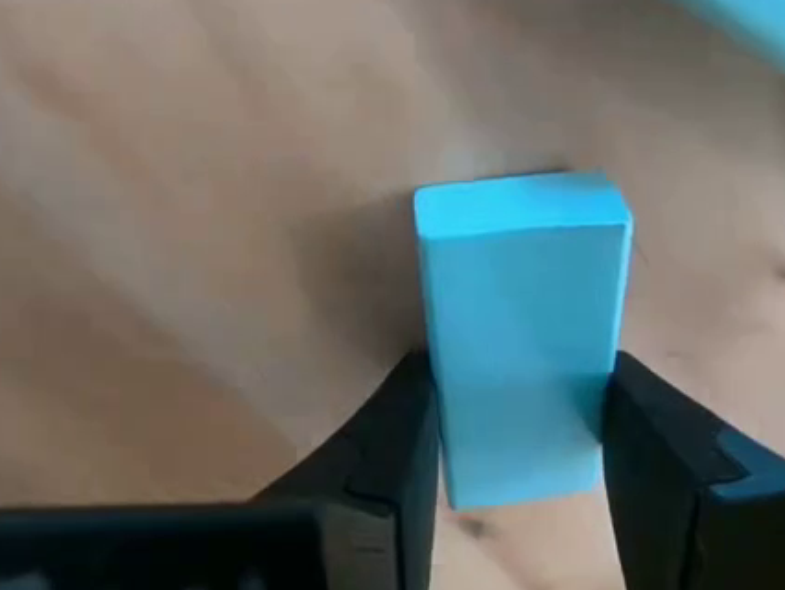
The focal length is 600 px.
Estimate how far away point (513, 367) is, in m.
0.090
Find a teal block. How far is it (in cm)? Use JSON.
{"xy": [524, 236], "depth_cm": 7.9}
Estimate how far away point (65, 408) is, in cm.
11.1
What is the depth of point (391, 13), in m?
0.081
